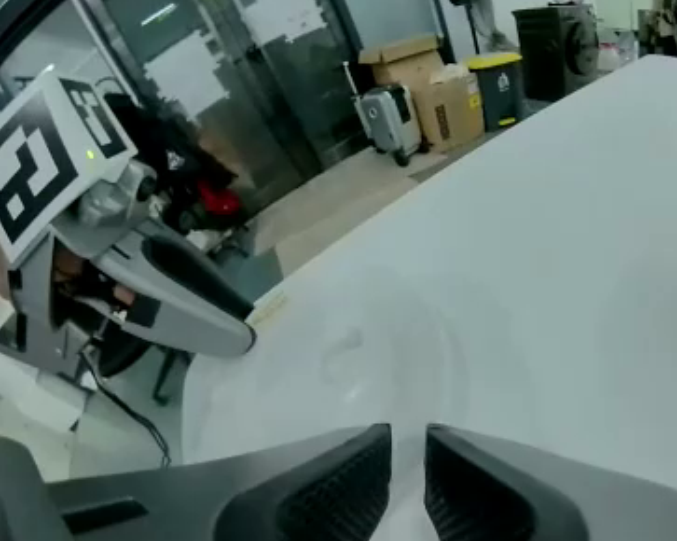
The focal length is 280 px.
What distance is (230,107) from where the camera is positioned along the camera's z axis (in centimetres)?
209.0

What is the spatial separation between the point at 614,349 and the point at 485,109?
229.6cm

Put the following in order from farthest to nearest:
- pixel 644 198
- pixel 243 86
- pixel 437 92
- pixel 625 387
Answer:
pixel 243 86 → pixel 437 92 → pixel 644 198 → pixel 625 387

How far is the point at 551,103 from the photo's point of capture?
1868mm

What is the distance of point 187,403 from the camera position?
221 millimetres

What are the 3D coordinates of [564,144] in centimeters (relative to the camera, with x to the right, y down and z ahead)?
(23.8, -14.6, 23.1)

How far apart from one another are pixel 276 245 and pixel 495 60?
6.690ft

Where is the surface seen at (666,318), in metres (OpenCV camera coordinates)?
(0.179, 0.025, 0.088)

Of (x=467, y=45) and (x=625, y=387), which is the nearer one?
(x=625, y=387)

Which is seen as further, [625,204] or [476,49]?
[476,49]

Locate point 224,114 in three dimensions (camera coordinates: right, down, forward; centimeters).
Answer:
(-93.5, -120.8, 210.3)

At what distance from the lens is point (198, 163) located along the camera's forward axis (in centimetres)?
176.4

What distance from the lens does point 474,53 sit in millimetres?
2063

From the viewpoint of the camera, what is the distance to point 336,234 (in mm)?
1769

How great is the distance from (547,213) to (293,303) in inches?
8.73

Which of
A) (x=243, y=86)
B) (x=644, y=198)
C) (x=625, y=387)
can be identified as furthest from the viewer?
(x=243, y=86)

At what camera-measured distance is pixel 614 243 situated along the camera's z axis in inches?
5.29

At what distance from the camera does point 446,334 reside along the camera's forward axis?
155 millimetres

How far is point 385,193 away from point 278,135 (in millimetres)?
1128

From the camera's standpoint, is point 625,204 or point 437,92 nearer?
point 625,204

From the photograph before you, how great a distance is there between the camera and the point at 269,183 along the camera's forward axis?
2.509 metres

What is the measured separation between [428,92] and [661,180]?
1913 millimetres

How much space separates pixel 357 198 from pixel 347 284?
1.811 meters
